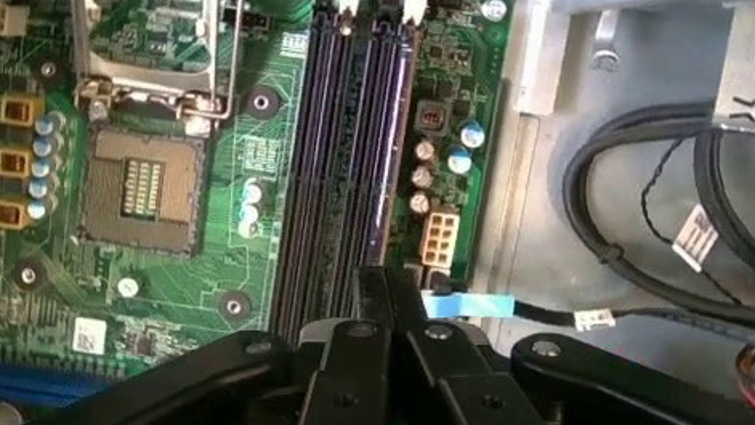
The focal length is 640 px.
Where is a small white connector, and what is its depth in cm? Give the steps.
Location: (436, 241)
Opposite edges: (433, 270), (444, 211)
Apparent span = √((444 - 433)² + (270 - 211)²) = 60 px
Actual span ≈ 2.1 cm
Distance = focal length · actual span / apparent span = 640 · 2.1 / 60 = 22.4 cm
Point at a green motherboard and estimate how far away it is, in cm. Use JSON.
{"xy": [172, 259], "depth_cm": 22.6}
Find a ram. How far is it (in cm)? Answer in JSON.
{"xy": [383, 151], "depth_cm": 21.2}
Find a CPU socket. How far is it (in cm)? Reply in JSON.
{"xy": [141, 190], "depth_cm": 22.2}
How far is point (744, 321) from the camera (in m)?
0.21
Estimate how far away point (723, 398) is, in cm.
9.3
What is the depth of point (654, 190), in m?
0.24
